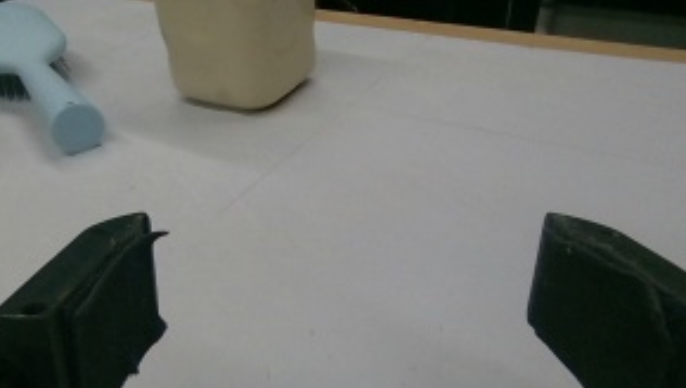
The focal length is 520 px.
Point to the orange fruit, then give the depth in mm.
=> not in view
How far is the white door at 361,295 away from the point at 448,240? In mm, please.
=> not in frame
Point to a brush, then give the depth in mm.
=> 20,57, 334 millimetres
